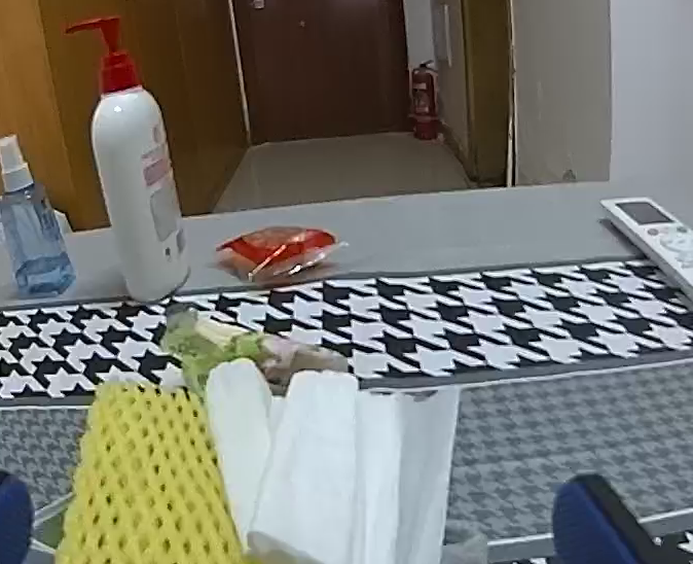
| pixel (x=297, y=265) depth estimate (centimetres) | 43 |
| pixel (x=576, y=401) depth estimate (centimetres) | 29 |
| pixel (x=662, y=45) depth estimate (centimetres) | 119 |
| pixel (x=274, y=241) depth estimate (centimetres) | 45 |
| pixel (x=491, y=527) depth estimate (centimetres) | 23 |
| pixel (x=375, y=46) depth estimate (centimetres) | 367 |
